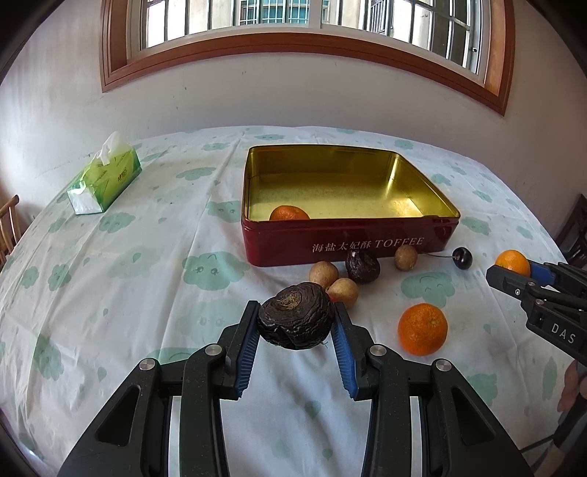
I'd like the distance from the camera to the wrinkled dark fruit at pixel (295, 317). Measure in centimetres. Return JSON.
Answer: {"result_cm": 10.0}
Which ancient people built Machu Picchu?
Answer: The Inca
Depth check: which is nearer the camera, the spot at pixel (419, 233) or the spot at pixel (270, 142)? Return JSON.
Answer: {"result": "spot at pixel (419, 233)"}
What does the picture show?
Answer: A black gripper holds a wrinkled dark object over a table with a patterned cloth, where round fruits, a box and a tissue pack sit near a window, and another gripper is at the right.
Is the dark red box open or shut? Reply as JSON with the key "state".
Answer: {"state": "open"}
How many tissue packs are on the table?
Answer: There is one tissue pack.
How distant is the wrinkled dark fruit at pixel (295, 317) from the spot at pixel (274, 121)? Measure in centimetres. Return JSON.
Answer: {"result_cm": 67.4}
